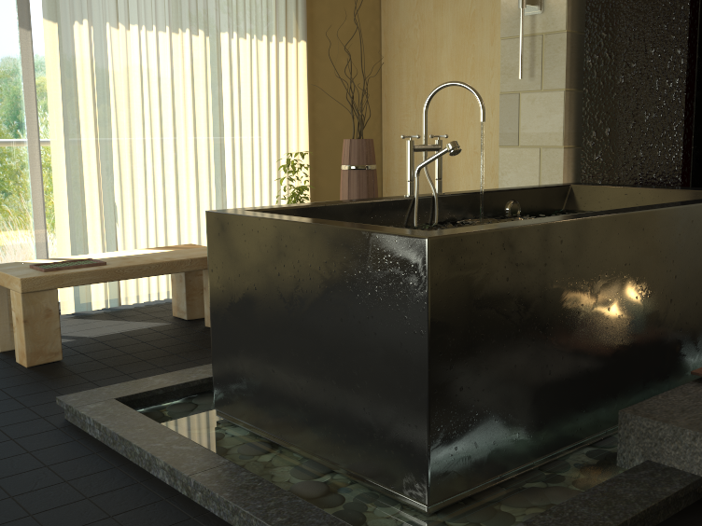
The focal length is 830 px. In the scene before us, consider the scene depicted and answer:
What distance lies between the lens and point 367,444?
229 centimetres

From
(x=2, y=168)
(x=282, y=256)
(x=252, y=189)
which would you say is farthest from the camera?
(x=252, y=189)

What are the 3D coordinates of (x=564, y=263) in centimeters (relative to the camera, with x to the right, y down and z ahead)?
(62, 0, 239)

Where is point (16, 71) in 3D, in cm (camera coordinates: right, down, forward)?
(-183, -105, 460)

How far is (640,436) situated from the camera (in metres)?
2.33

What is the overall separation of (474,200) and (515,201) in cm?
27

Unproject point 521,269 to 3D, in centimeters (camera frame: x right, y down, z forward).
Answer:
(47, 2, 227)

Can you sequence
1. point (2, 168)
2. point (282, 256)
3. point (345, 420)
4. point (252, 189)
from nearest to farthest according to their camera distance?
point (345, 420) < point (282, 256) < point (2, 168) < point (252, 189)

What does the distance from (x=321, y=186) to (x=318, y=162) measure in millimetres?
164

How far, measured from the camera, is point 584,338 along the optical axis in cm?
250

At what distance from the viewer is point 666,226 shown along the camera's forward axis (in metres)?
2.74

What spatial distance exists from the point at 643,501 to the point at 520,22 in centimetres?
312

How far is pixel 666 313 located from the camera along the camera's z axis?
281 centimetres

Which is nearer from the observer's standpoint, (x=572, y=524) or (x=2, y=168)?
(x=572, y=524)

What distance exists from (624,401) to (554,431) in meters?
0.38

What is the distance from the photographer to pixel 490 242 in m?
2.17

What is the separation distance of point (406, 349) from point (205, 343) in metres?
2.12

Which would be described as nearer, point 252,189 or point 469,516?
point 469,516

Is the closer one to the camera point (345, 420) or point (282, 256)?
point (345, 420)

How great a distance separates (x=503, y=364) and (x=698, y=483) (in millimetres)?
605

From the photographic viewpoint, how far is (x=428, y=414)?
6.86ft

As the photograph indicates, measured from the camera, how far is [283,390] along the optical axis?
2586 mm

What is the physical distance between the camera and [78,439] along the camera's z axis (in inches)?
110
